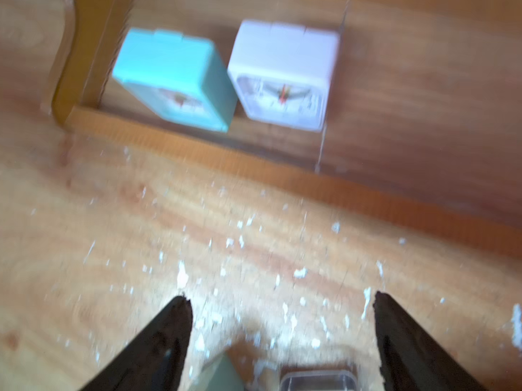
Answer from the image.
How far should the white square clock located at x=282, y=62 move left/right, up/down and forward/back, in the camera's frame, to reach where the teal square clock located at x=170, y=69 is? (Unit: centimetres)
left by 6.6 cm; down by 0.0 cm; forward by 0.8 cm
Does the white square clock located at x=282, y=62 measure under 10 cm across?
yes
